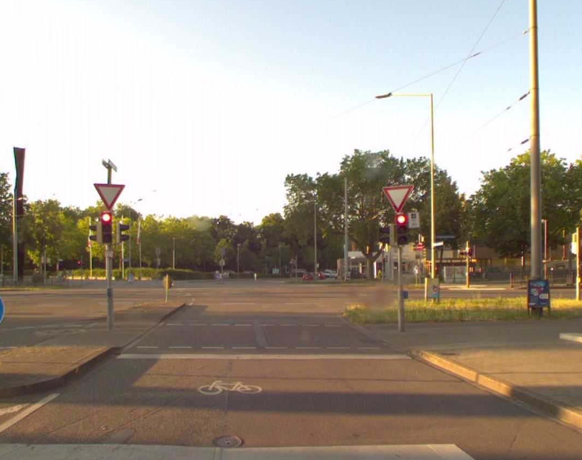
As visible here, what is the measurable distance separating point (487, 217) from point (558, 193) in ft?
28.1

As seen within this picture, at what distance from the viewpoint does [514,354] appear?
9518mm

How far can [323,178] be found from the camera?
68397mm

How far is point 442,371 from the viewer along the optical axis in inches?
333

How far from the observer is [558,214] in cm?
6962

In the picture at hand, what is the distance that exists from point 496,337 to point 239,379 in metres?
6.97

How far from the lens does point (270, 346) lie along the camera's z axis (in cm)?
1132

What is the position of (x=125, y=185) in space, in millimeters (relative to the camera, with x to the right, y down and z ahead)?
(-4558, -1164, 14076)

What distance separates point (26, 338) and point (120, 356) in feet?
14.5

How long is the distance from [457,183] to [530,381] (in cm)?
5668

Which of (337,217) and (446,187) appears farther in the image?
(337,217)

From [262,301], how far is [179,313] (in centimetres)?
754

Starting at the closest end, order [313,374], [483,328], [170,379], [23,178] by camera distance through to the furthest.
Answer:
[170,379], [313,374], [483,328], [23,178]

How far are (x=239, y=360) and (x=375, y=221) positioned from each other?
57.1 metres

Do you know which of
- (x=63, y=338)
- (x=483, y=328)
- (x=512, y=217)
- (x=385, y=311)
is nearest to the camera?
(x=63, y=338)

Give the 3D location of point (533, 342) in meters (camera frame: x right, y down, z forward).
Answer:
(4.89, 2.29, 11.05)

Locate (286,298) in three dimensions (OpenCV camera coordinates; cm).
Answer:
(-37, 371, 2859)

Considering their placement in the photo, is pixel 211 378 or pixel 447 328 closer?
pixel 211 378

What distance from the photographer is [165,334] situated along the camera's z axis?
1310 cm

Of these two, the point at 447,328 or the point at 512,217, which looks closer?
the point at 447,328

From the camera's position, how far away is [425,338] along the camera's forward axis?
503 inches

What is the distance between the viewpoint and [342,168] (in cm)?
6970

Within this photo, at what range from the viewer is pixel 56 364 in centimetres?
787
